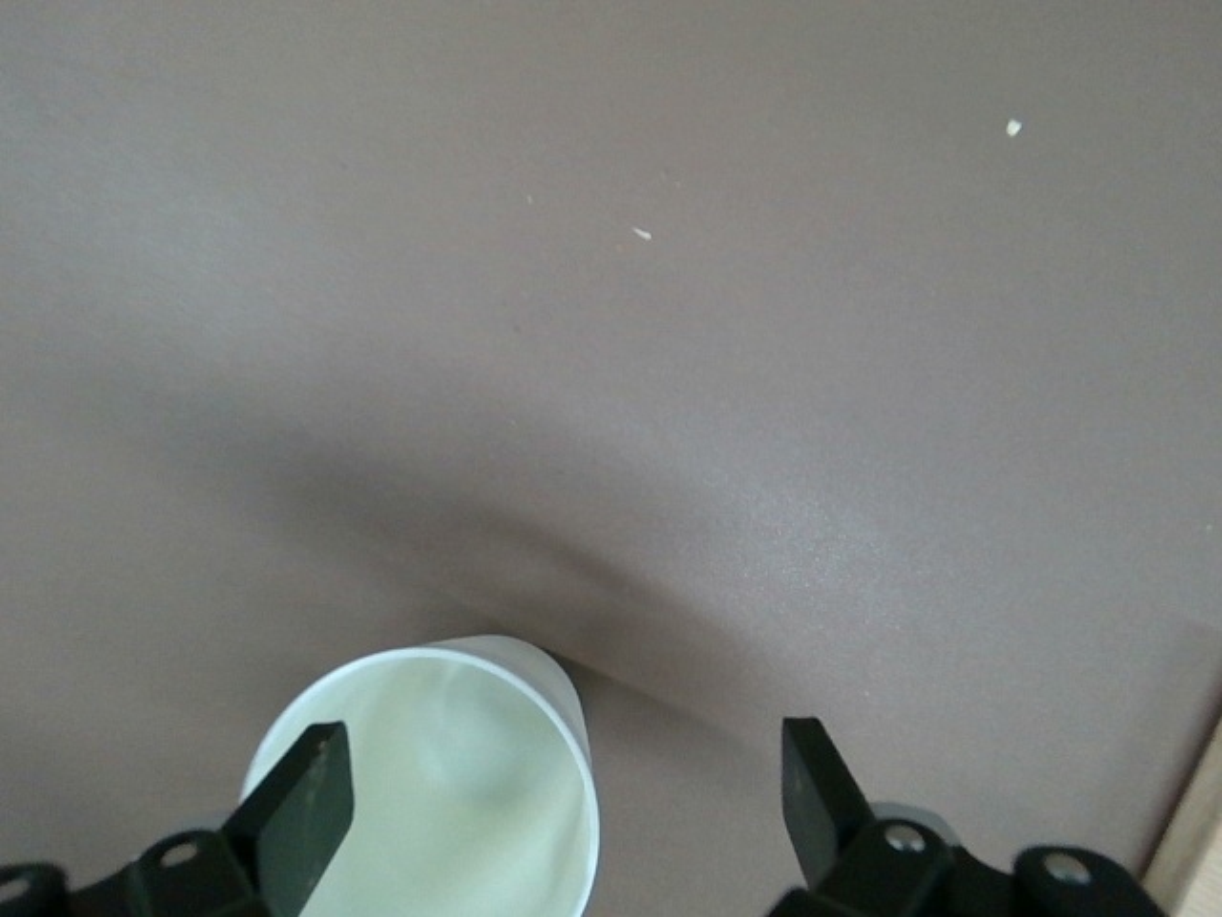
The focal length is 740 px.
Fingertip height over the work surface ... 7 centimeters
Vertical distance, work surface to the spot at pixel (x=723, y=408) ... 0 centimeters
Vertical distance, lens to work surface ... 24 centimeters
